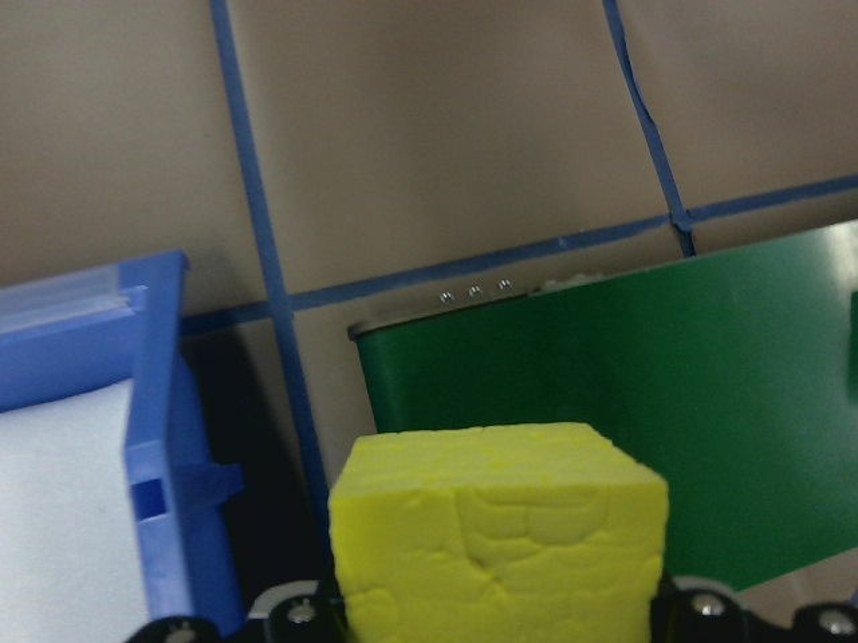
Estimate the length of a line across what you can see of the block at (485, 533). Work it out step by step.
True span ≈ 5.8 cm
Endpoints: (331, 533), (664, 533)
Span in the image = 664 - 331 = 333 px
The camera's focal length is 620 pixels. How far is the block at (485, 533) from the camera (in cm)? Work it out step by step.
Depth = focal length × true span / span in the image = 620 × 5.8 / 333 = 10.8 cm
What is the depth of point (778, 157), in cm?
39.5
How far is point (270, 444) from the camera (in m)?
0.32
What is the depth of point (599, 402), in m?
0.27
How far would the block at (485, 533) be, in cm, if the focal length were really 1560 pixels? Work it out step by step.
Depth = focal length × true span / span in the image = 1560 × 5.8 / 333 = 27.2 cm
